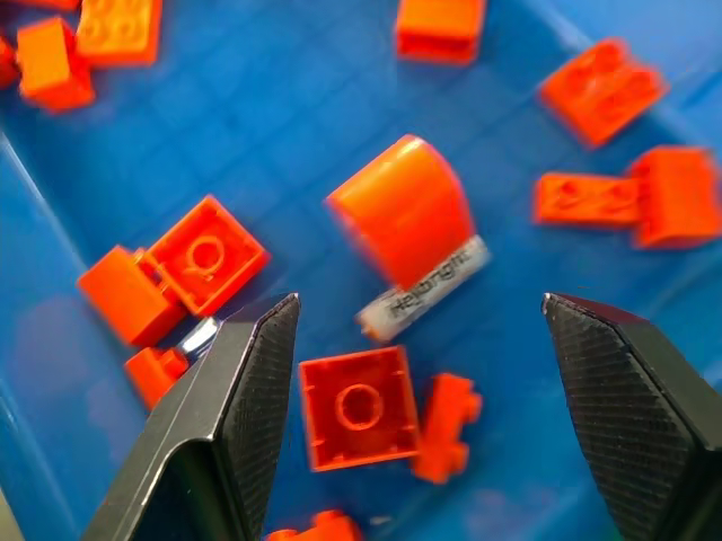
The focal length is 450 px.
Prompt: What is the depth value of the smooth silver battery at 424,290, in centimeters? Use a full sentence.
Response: From the lens, the smooth silver battery at 424,290 is about 14.0 cm away.

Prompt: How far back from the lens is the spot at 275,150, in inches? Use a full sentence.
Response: In camera coordinates, the spot at 275,150 has a depth of 6.6 in.

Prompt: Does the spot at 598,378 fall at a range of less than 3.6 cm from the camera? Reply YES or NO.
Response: NO

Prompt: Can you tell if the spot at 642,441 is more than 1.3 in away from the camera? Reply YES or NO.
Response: YES

